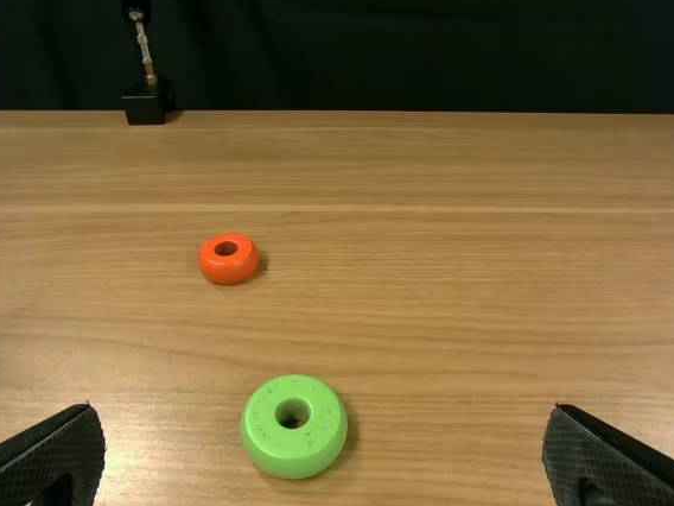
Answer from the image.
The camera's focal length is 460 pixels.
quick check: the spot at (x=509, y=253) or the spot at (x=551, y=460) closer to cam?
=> The spot at (x=551, y=460).
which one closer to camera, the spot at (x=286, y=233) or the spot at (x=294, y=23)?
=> The spot at (x=286, y=233).
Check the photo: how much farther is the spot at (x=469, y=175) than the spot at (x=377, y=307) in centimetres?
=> 14.8 cm.
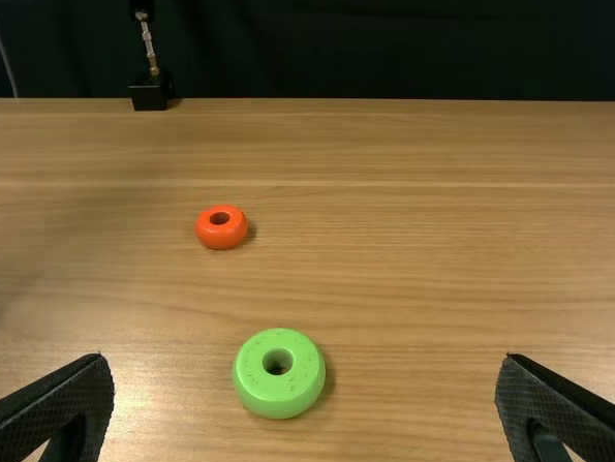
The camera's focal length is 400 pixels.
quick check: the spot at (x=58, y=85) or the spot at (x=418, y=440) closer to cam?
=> The spot at (x=418, y=440).
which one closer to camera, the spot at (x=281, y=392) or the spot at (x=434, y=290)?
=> The spot at (x=281, y=392).
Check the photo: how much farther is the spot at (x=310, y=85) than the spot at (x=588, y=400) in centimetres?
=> 61.9 cm.
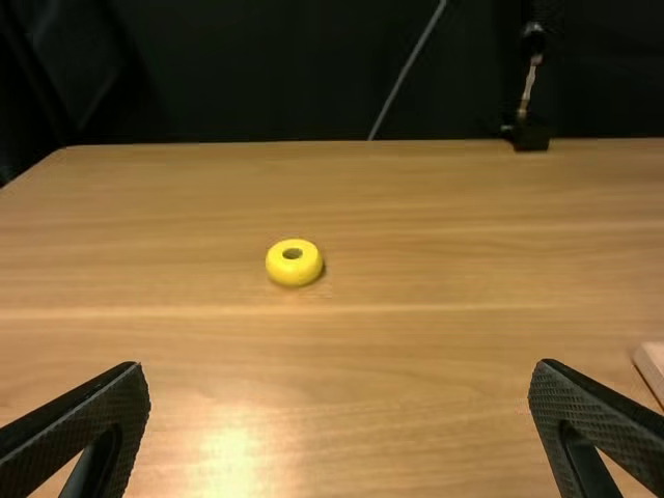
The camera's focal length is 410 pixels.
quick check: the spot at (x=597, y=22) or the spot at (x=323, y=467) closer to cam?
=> The spot at (x=323, y=467).
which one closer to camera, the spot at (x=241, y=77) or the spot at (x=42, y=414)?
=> The spot at (x=42, y=414).
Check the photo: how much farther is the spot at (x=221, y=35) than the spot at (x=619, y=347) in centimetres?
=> 27.8 cm.
